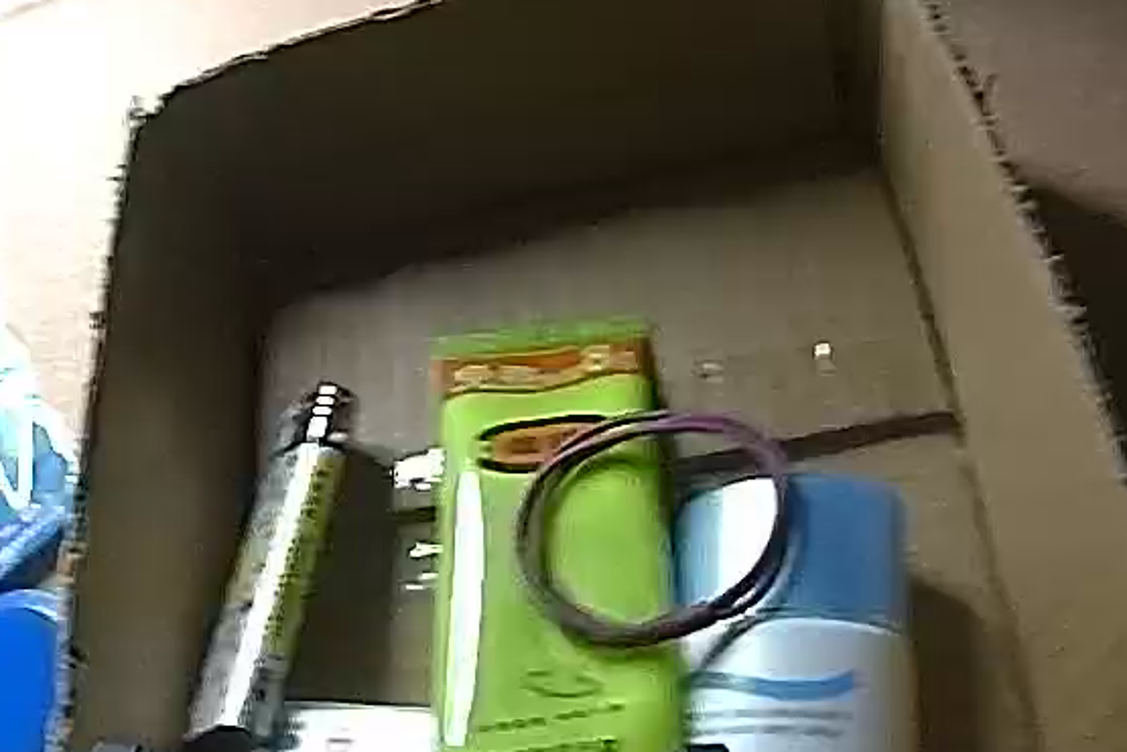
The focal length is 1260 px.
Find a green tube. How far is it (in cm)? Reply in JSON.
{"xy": [545, 669], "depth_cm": 21.3}
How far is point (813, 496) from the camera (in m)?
0.217
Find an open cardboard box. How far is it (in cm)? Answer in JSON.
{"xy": [989, 181], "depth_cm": 20.1}
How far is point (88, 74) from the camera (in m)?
0.402
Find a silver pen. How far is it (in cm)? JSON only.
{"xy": [269, 590], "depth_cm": 24.2}
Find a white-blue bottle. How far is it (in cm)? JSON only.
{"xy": [807, 730], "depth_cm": 19.1}
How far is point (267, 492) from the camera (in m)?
0.259
